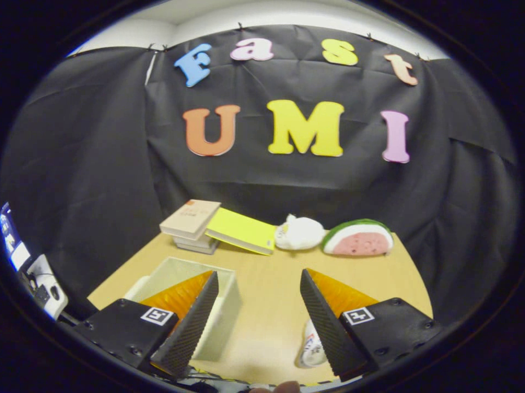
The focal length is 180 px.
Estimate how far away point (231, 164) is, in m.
0.81
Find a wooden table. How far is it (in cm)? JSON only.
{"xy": [267, 305], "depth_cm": 40.1}
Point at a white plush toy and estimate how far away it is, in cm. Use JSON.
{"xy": [298, 232], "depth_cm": 60.5}
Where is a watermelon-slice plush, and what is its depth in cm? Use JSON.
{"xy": [359, 238], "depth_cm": 55.5}
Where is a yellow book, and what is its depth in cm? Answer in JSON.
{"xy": [241, 231], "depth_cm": 62.9}
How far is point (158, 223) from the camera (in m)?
1.02
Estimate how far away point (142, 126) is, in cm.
79.5
